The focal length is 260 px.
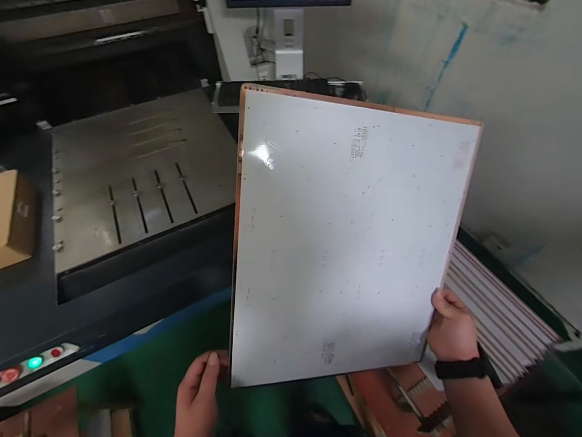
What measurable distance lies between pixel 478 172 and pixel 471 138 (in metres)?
1.120

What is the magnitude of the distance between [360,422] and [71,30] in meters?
2.095

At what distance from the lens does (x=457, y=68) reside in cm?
125.6

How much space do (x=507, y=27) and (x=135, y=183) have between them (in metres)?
1.488

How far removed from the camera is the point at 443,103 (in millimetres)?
1368

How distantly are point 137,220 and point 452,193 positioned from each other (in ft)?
2.806

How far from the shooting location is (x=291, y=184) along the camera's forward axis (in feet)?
1.125

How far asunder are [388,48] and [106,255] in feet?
5.716

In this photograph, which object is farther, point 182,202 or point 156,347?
point 156,347

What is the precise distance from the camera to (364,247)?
389mm

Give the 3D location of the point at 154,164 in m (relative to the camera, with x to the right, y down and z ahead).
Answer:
(-0.506, -0.201, 0.976)

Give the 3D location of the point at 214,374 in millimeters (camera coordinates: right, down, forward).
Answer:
(-110, 223, 377)

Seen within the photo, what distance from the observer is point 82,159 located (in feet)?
3.320

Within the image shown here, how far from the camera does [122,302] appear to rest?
0.722 m

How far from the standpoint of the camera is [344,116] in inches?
12.97

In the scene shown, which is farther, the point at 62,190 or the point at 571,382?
the point at 571,382

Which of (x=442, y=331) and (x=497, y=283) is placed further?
(x=497, y=283)

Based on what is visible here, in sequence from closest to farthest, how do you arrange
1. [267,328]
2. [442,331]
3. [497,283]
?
[267,328] < [442,331] < [497,283]

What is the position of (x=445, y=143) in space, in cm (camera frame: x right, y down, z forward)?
(22.2, -10.8, 37.8)

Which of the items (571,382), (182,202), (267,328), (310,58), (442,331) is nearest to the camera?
(267,328)

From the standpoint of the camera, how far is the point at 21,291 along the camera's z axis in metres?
0.739

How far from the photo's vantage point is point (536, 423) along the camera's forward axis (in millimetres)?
953

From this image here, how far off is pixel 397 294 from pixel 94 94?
167.6cm
